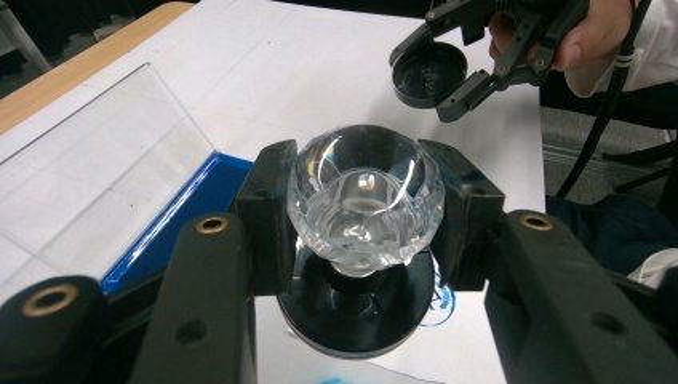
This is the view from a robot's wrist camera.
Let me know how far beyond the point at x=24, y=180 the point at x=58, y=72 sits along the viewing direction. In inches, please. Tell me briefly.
The extra depth of the point at x=58, y=72 over the point at x=24, y=180 is 9.8 inches.

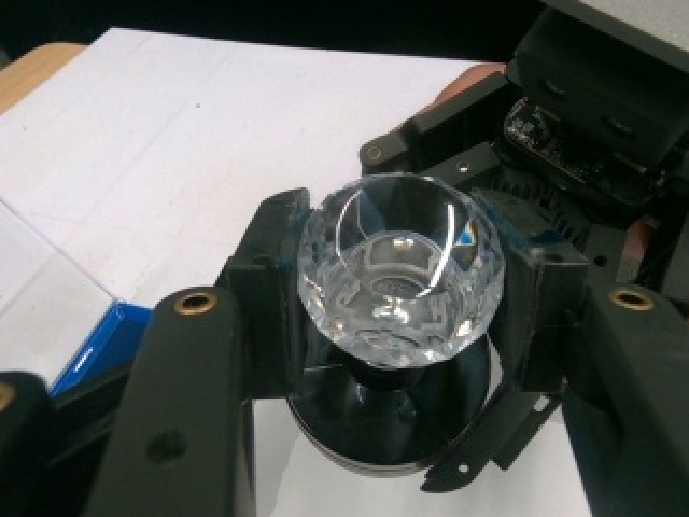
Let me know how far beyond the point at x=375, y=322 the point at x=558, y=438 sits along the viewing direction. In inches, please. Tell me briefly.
The extra depth of the point at x=558, y=438 over the point at x=375, y=322 is 5.4 inches.

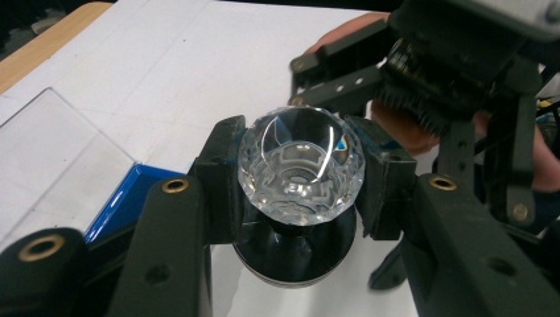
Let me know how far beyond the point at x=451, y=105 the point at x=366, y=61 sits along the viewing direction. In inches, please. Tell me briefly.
The extra depth of the point at x=366, y=61 over the point at x=451, y=105 is 1.0 inches.

